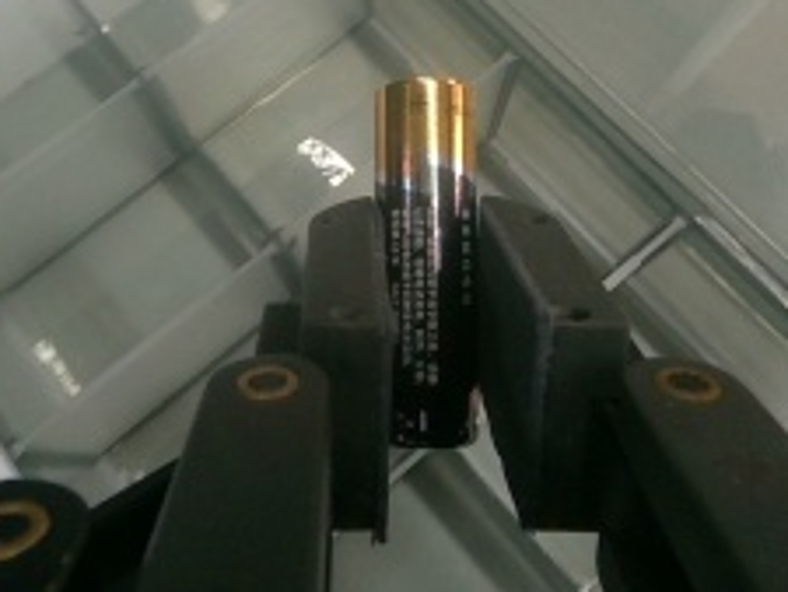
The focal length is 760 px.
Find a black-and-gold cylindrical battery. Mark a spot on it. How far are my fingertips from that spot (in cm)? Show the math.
Where the fingertips would meet: pixel (416, 274), depth ≈ 11.2 cm
Black-and-gold cylindrical battery: pixel (422, 271), depth ≈ 10.5 cm
Ahead = object depth - fingertip depth = 10.5 - 11.2 = -0.7 cm
Right of the fingertips ≈ 0.0 cm
Down from the fingertips ≈ -0.1 cm
Straight-line distance = √(ahead² + right² + down²) = √((-0.7)² + 0.0² + (-0.1)²) = 0.7 cm
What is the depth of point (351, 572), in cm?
16.7
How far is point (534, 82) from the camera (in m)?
0.166
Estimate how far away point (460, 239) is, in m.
0.107
